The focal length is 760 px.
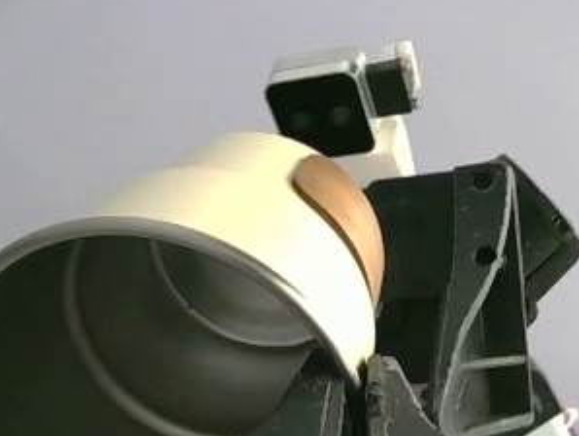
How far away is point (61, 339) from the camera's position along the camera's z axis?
0.576 ft

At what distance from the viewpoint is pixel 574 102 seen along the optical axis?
0.85m

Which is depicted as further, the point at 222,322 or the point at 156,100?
the point at 156,100

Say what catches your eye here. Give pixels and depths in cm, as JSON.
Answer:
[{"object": "cup", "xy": [181, 300], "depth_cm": 19.6}]

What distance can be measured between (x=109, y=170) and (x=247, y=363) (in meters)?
0.75

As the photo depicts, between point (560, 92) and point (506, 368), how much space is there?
0.66 meters

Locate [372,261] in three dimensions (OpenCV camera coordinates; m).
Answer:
(0.018, 0.010, 0.166)

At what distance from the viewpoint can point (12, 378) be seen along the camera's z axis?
164mm

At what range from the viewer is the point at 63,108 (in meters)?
0.93

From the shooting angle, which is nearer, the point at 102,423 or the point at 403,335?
the point at 102,423

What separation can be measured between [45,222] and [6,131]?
119 mm

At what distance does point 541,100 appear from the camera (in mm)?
853

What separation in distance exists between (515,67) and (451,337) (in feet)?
2.27

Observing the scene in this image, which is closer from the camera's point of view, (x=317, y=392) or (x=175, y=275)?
(x=317, y=392)

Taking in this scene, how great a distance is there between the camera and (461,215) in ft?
0.90

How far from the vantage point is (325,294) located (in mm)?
138

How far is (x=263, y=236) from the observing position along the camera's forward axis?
0.14 meters

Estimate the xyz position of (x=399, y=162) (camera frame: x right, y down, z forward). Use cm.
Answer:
(4.9, -2.4, 33.3)
